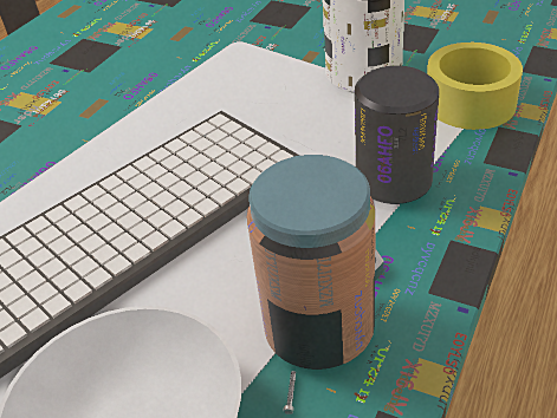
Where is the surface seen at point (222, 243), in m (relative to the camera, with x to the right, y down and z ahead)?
(-0.049, 0.031, 0.634)

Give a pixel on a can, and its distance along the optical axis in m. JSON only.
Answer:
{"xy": [396, 132], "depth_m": 0.591}

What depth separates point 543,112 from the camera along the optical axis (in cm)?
74.0

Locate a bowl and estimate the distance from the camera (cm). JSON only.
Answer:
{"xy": [117, 413], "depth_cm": 51.2}

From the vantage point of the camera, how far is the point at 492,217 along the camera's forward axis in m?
0.63

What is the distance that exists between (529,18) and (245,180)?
1.573ft

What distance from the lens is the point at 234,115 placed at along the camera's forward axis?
2.559 feet

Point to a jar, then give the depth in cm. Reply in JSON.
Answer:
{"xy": [313, 259], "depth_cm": 44.0}

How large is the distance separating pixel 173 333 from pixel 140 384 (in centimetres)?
4.3

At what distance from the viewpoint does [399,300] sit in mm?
569

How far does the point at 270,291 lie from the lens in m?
0.48

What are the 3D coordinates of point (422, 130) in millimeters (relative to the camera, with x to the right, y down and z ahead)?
(124, -68, 595)

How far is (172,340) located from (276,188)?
0.15 m

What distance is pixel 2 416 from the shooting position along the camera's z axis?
47.5cm

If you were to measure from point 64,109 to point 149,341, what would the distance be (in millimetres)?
383

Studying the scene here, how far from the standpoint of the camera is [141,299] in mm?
595

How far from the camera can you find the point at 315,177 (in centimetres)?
46.7
